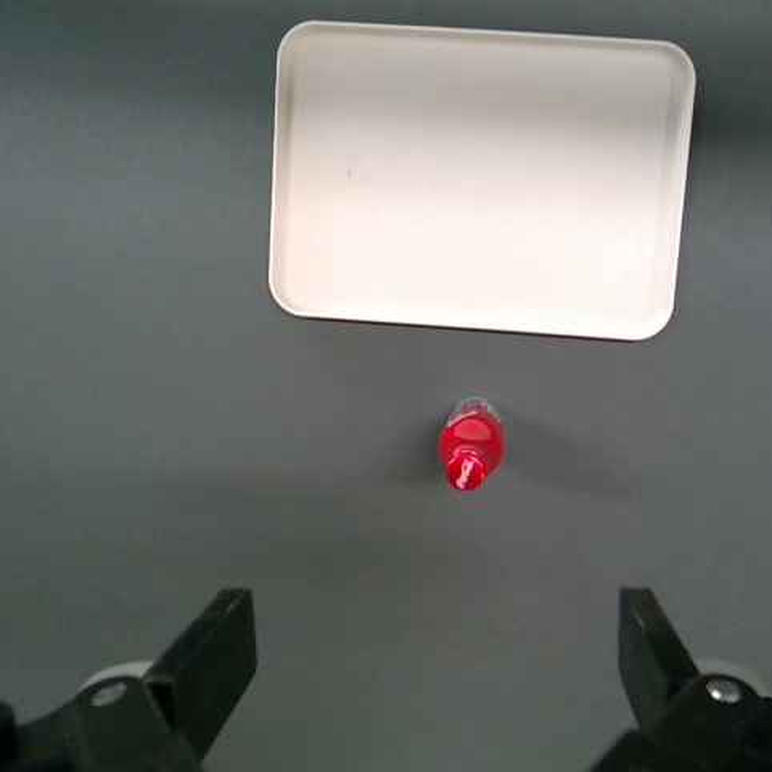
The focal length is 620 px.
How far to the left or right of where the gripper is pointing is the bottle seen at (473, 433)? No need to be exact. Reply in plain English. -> Lining my fingers up with the bottle seen at (473, 433) takes a sideways move of 0.01 metres right.
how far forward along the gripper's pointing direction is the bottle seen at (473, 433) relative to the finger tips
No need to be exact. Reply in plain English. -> Along the tool axis, the bottle seen at (473, 433) sits beyond the tool tip by 0.31 metres.
